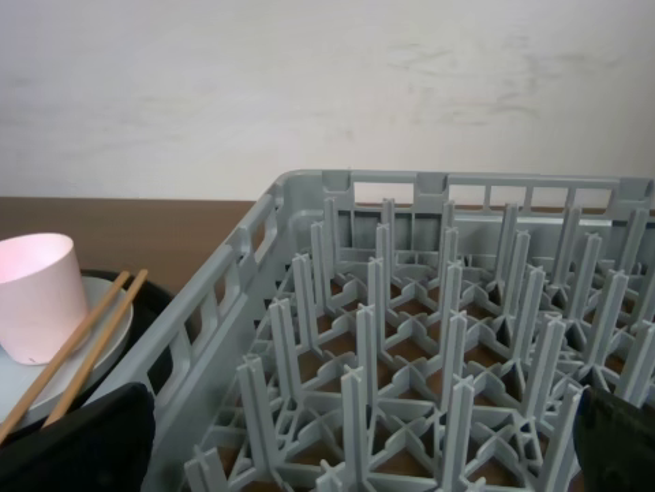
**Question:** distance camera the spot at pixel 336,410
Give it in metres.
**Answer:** about 0.280 metres

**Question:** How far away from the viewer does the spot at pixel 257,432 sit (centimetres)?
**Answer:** about 24.3 centimetres

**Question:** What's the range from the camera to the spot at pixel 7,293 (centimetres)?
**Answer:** about 32.1 centimetres

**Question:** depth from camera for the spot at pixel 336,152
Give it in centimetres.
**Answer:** about 60.6 centimetres

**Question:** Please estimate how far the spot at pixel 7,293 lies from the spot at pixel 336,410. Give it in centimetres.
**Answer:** about 24.1 centimetres

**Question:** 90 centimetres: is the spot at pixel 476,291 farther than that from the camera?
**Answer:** no

